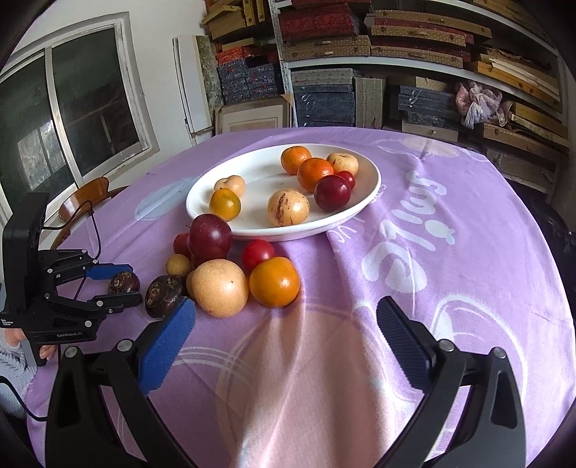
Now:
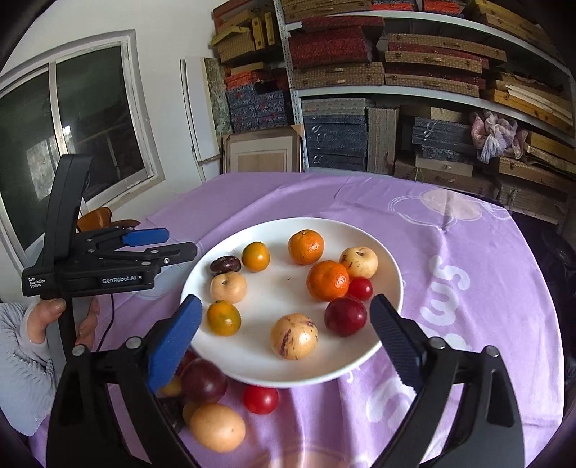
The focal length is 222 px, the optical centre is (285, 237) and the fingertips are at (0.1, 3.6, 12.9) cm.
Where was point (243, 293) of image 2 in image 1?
[242, 190]
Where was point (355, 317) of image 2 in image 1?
[340, 187]
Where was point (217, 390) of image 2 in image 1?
[222, 241]
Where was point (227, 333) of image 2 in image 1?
[228, 215]
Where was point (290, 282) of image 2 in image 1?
[284, 185]
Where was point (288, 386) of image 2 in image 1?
[285, 237]
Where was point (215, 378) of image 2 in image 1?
[219, 227]
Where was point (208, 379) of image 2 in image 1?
[213, 227]
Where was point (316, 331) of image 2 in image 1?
[308, 200]
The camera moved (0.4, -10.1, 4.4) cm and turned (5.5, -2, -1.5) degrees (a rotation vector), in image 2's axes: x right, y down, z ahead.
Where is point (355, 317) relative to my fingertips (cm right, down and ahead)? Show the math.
Same point in image 1: (340, 187)
Lens distortion: too large to triangulate
Depth by eye ≈ 18.0 cm
Right of the camera ≈ 6.2 cm
Down from the camera ≈ 7.1 cm
From the fingertips = (right, down, depth) − fingertips = (6.2, 7.1, 18.0) − (0.1, 3.6, 12.9) = (6.1, 3.5, 5.1) cm
Between the fingers? no
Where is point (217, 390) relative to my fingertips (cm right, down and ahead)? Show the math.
Same point in image 1: (222, 241)
Lens distortion: too large to triangulate
Depth by eye ≈ 12.7 cm
Right of the camera ≈ -4.9 cm
Down from the camera ≈ 11.1 cm
From the fingertips = (right, down, depth) − fingertips = (-4.9, 11.1, 12.7) − (0.1, 3.6, 12.9) = (-5.0, 7.5, -0.2) cm
Between the fingers? no
